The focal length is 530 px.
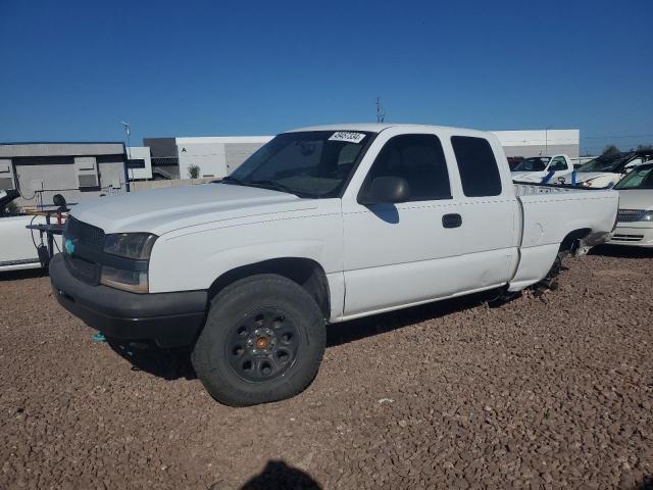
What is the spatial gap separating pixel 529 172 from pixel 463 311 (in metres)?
15.1

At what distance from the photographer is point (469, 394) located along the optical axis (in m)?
3.71

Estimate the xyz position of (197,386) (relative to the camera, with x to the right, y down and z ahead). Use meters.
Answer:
(-0.94, 1.03, 3.85)

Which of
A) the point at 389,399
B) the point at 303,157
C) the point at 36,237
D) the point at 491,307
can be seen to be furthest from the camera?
the point at 36,237

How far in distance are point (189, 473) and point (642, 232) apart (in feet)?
25.9

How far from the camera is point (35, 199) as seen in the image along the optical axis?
952 inches

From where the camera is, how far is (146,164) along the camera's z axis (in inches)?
2365

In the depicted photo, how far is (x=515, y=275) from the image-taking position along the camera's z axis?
509 centimetres

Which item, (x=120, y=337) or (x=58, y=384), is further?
(x=58, y=384)

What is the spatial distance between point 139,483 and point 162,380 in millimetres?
1241

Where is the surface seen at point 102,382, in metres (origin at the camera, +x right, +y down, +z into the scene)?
(-1.66, 1.02, 3.92)

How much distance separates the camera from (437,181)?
447 cm

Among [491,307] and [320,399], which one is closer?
[320,399]

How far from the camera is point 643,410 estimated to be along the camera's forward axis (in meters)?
3.44

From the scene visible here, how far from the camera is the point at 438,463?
115 inches

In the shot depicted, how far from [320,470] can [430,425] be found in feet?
2.67

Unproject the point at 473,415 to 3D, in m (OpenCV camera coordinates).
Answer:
(0.95, 1.11, 3.41)

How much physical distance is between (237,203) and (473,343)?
97.0 inches

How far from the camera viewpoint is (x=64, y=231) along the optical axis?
405 centimetres

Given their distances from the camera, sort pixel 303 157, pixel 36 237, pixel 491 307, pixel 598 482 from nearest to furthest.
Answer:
pixel 598 482 < pixel 303 157 < pixel 491 307 < pixel 36 237

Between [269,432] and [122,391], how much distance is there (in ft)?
4.03

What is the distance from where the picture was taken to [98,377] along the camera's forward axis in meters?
4.00

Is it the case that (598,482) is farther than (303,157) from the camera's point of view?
No
